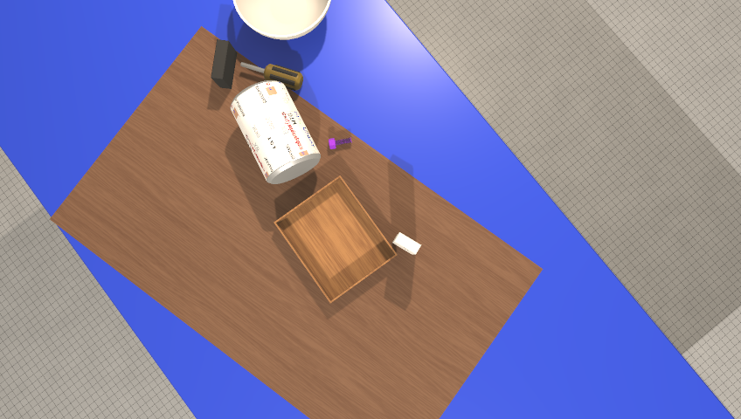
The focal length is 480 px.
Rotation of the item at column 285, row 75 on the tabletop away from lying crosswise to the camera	18 degrees
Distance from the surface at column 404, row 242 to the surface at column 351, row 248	0.091 m
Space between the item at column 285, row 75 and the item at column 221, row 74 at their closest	0.011 m
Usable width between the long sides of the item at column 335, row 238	0.099 m
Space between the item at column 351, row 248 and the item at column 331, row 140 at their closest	0.039 m
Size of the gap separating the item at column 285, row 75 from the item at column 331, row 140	0.077 m
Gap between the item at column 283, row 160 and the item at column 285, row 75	0.009 m
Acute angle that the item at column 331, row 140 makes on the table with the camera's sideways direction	11 degrees
